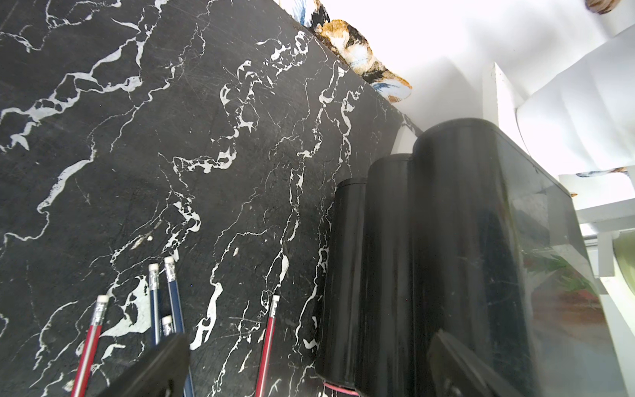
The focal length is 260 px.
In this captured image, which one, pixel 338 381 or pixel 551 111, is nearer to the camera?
pixel 338 381

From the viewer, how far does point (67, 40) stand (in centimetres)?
22.1

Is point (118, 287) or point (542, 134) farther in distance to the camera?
point (542, 134)

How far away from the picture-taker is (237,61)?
317 millimetres

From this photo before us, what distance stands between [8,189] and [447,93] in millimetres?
572

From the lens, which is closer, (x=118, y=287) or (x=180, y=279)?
(x=118, y=287)

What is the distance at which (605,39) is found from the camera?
36.4cm

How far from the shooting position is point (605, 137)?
0.255 m

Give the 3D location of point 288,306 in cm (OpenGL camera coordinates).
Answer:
(-3.0, -10.5, -26.1)

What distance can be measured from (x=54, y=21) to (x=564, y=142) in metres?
0.505

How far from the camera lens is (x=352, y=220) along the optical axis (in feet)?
0.882

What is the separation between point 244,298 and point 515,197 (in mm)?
233

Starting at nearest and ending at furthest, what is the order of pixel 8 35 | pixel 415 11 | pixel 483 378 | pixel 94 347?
pixel 483 378 < pixel 94 347 < pixel 8 35 < pixel 415 11

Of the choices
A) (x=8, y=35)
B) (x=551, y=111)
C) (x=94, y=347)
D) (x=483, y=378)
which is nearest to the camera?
(x=483, y=378)

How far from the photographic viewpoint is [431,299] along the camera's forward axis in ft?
0.554

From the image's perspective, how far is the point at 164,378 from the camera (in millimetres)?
78

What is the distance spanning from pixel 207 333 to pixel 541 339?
23.4 centimetres

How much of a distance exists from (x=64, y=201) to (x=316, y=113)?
28.5 cm

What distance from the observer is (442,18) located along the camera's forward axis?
0.388 meters

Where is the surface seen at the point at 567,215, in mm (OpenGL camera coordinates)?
(225, -14, -235)

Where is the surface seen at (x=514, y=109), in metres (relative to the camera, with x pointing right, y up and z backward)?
(0.251, 0.105, -0.333)

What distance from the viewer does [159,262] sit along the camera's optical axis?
211 millimetres

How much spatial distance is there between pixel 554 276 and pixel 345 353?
6.43 inches
